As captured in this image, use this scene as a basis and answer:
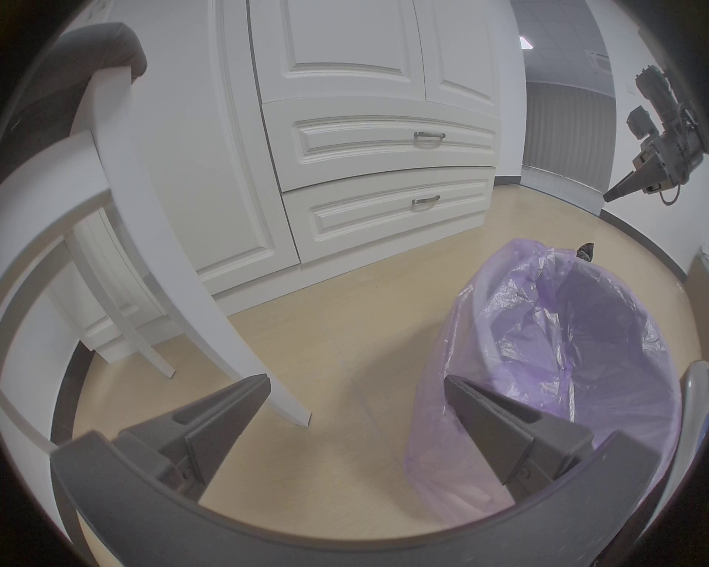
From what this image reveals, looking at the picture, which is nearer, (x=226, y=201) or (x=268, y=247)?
(x=226, y=201)

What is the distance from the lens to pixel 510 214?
853 millimetres

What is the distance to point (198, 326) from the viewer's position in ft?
0.335

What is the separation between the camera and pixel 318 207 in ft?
1.372

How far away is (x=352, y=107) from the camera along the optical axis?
1.030 ft

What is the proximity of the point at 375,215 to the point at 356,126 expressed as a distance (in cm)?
22.2

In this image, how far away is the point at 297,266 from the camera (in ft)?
1.585

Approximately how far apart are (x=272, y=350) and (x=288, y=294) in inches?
7.11

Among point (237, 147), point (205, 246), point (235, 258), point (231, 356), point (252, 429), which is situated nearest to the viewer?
point (231, 356)

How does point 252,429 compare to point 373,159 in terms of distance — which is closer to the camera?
point 252,429

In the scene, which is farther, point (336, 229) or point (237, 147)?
point (336, 229)

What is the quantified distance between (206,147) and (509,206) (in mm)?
1481

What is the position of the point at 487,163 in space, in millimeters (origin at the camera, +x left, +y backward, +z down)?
(-493, -542, -444)

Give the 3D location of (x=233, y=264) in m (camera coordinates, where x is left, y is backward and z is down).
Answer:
(0.282, -0.401, -0.046)

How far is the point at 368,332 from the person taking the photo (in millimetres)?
395

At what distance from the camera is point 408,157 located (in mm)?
429

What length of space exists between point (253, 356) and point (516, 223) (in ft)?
3.746

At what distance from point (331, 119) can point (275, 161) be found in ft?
0.473

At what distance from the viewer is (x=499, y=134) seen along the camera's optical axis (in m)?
0.486

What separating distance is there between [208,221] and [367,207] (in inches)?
14.62

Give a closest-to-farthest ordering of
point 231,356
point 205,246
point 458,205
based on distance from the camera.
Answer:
point 231,356, point 205,246, point 458,205

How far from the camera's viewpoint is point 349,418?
263 mm

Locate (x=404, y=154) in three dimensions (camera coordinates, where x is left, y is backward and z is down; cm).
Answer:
(-12.9, -42.0, -32.9)
